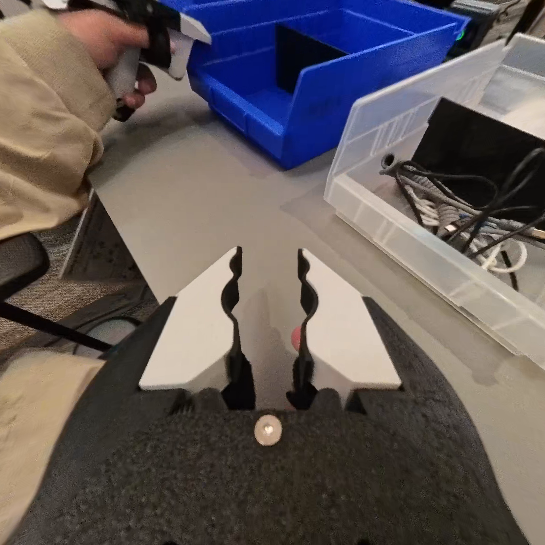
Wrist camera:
- What distance separates the black chair at pixel <20, 265> from the camera?
- Approx. 0.180 m
- What's the z-distance of the point at <449, 9> from the camera?
- Approx. 0.392 m
- In terms of depth, which comes first from the camera: the point at <357, 211> or the grey table at pixel <191, 191>?
- The point at <357, 211>
